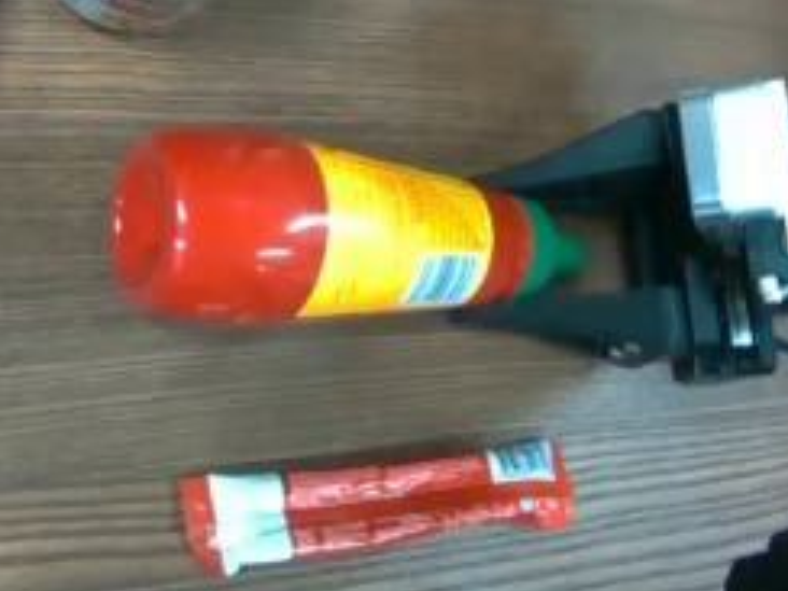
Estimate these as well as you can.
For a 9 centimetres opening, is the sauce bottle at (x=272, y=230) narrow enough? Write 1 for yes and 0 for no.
1

